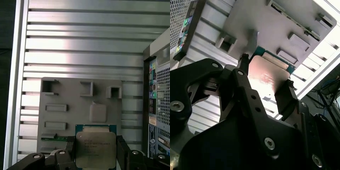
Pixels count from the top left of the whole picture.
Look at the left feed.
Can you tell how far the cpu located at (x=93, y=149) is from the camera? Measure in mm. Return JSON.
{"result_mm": 147}
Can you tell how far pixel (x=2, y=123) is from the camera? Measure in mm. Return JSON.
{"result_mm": 1237}
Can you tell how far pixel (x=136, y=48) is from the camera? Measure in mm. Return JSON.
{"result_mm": 385}
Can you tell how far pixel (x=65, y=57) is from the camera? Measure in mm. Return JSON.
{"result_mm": 391}
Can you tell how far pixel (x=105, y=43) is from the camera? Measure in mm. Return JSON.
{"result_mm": 390}
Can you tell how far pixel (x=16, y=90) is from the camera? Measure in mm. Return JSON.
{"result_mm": 392}
